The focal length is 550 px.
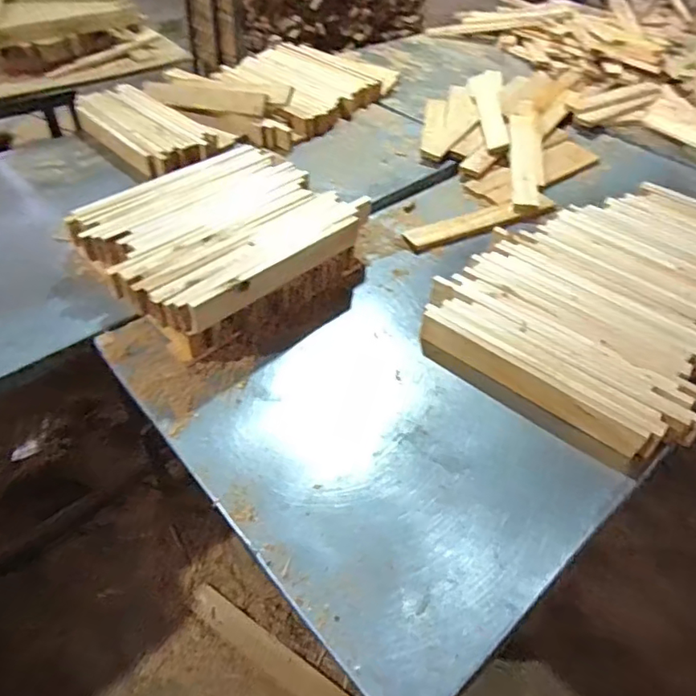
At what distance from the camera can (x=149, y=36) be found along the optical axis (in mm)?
2239

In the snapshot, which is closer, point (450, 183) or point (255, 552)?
point (255, 552)

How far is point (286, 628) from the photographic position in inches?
52.73

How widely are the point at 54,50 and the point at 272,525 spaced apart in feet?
6.78

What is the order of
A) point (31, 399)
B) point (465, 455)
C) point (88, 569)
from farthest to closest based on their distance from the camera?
point (31, 399), point (88, 569), point (465, 455)

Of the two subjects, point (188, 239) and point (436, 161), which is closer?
point (188, 239)

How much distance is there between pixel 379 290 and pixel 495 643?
30.50 inches

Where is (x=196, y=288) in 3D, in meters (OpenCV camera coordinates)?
(-0.287, -0.112, 1.032)

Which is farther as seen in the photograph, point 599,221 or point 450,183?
point 450,183

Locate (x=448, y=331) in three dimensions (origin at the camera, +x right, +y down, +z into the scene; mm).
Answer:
(208, -34, 1140)

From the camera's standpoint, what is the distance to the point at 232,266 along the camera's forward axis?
3.530 feet

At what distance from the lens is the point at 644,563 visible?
1.62 meters

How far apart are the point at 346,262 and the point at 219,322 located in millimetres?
363

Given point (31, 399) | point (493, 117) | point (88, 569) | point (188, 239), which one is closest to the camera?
point (188, 239)

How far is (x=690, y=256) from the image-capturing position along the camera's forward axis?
134.5cm

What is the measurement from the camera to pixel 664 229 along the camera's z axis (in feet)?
4.65

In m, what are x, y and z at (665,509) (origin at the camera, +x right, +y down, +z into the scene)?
(1.036, 0.527, 1.819)

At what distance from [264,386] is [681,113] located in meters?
1.93

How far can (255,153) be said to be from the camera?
1455 mm

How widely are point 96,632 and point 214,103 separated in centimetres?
156.7

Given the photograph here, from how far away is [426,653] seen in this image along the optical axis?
0.77m

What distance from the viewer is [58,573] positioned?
139.6 cm

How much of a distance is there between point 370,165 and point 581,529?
3.953 ft
